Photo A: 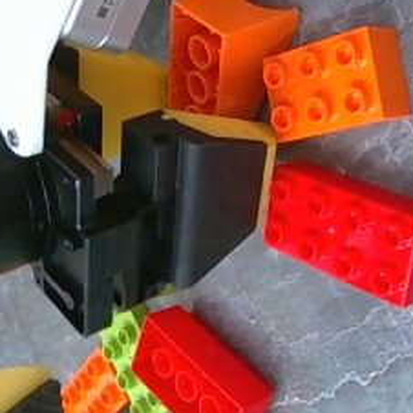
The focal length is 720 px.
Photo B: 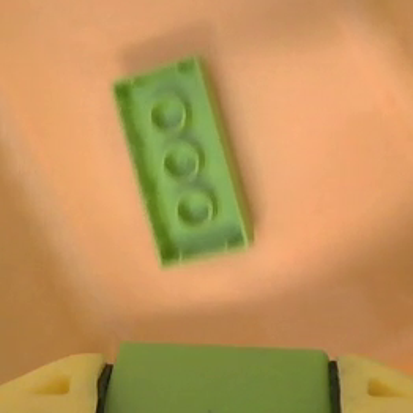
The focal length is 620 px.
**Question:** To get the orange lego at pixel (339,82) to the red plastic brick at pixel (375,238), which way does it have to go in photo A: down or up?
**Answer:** Down

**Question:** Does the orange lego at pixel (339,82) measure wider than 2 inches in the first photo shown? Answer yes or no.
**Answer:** No

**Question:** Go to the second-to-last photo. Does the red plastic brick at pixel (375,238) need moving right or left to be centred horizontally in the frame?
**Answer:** Left

